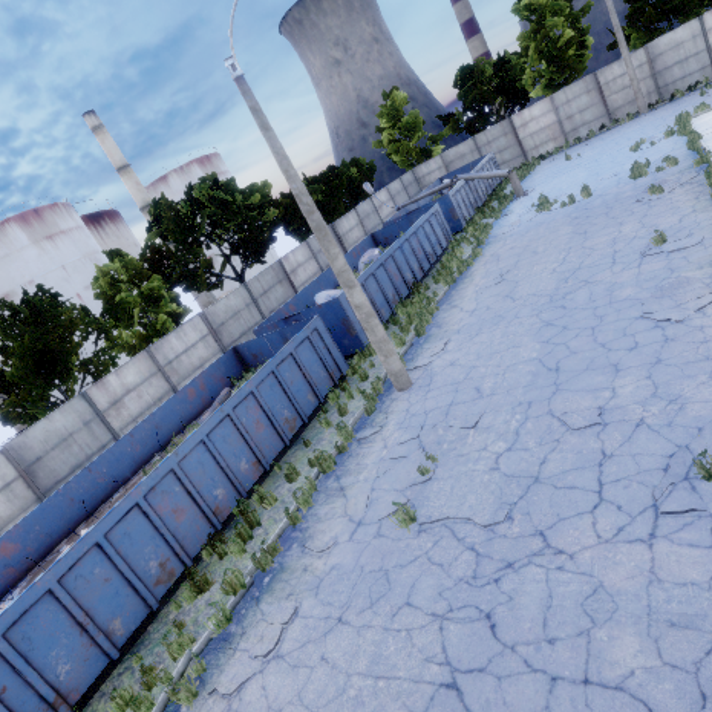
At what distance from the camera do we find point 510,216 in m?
25.1

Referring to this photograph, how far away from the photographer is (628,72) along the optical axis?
31.1m

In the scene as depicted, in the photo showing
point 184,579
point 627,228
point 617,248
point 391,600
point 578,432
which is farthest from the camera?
point 627,228

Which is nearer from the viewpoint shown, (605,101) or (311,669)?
(311,669)

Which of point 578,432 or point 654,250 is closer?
point 578,432

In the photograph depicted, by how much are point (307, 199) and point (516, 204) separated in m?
18.8

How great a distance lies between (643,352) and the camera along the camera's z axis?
960 cm

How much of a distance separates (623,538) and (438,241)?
19.7m

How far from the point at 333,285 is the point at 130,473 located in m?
13.1

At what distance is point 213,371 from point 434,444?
9.66 metres

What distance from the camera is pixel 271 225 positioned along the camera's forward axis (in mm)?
30167

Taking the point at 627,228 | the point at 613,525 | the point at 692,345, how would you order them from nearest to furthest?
the point at 613,525 < the point at 692,345 < the point at 627,228

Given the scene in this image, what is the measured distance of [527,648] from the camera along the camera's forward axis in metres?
5.76

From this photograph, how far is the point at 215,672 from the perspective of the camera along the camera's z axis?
300 inches

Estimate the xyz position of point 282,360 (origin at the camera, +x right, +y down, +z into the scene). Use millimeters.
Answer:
(-2106, 108, 13793)

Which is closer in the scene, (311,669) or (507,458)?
(311,669)

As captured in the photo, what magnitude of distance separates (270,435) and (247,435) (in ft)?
2.67

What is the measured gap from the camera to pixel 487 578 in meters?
6.84

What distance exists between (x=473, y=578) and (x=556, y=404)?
3967 millimetres

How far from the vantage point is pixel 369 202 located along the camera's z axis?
34119mm

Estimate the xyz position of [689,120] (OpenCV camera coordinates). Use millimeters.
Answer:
(15826, -11263, 23675)

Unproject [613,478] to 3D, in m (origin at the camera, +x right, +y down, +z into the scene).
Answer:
(3.71, 1.76, 7.31)

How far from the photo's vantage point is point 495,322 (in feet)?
46.9
